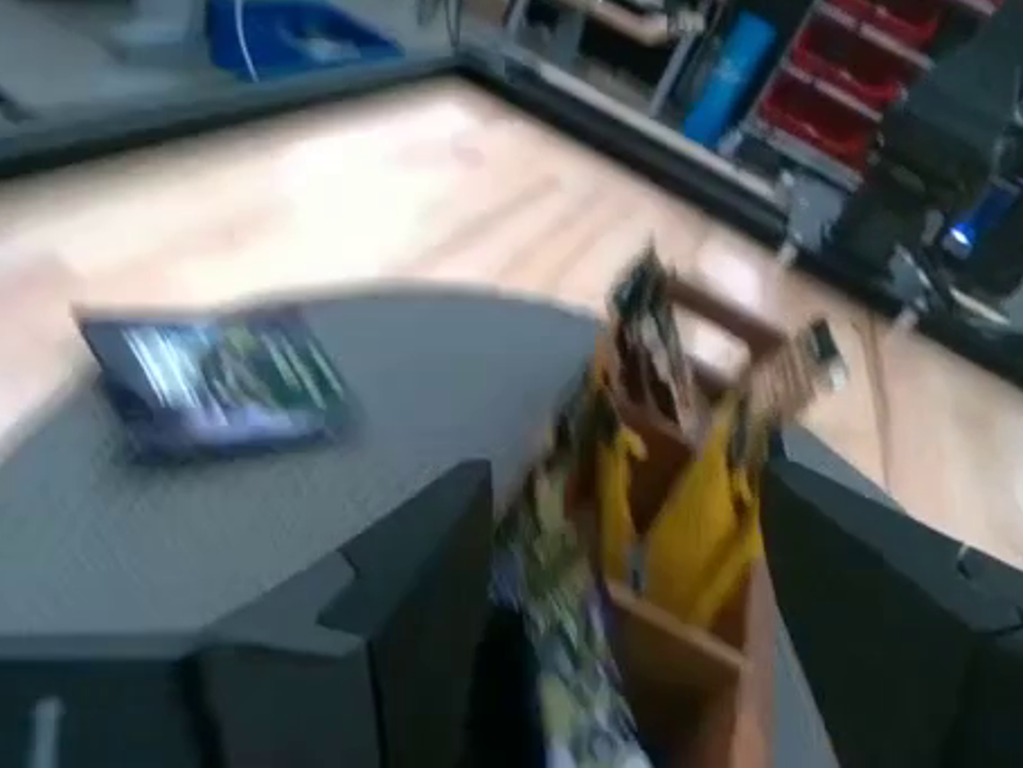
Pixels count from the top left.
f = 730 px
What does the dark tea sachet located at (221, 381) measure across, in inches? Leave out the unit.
2.9
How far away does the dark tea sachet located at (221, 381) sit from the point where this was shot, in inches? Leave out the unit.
9.2
